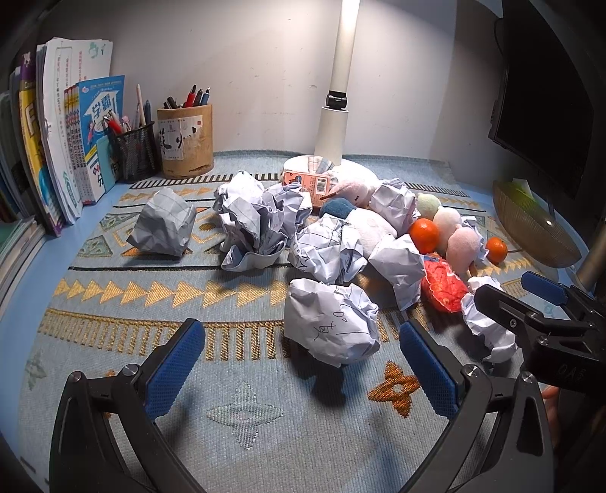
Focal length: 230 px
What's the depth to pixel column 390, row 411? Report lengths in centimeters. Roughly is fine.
12 centimeters
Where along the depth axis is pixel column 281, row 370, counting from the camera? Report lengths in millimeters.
138 millimeters
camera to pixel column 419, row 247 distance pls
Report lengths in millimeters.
229 millimeters
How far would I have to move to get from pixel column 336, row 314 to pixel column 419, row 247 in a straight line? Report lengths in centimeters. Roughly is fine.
16 centimeters
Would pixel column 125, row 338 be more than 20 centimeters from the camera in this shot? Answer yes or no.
no
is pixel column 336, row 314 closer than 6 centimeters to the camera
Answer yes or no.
no
